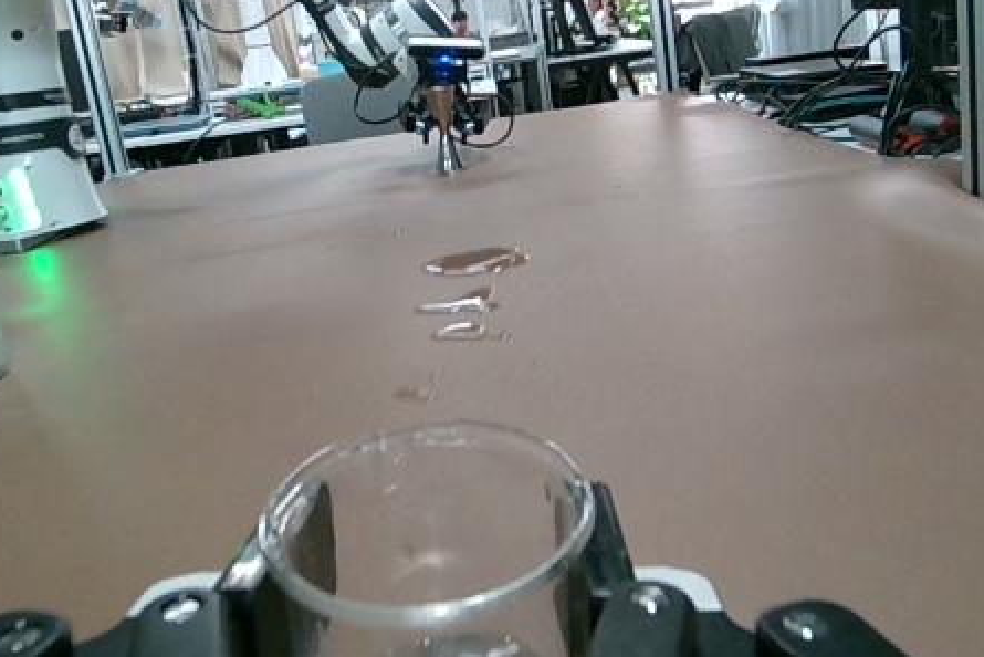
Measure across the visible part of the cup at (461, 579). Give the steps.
Real span ~ 4.3 cm
Opposite edges: (275, 579), (571, 579)
Span in the image = 571 - 275 = 296 px
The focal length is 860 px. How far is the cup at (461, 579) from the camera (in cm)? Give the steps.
Distance = focal length * real span / span in the image = 860 * 4.3 / 296 = 12.5 cm
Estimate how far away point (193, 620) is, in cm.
11.1
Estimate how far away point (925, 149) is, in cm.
92.3
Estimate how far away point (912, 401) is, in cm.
38.3
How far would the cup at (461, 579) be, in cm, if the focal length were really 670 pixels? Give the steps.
Distance = focal length * real span / span in the image = 670 * 4.3 / 296 = 9.7 cm
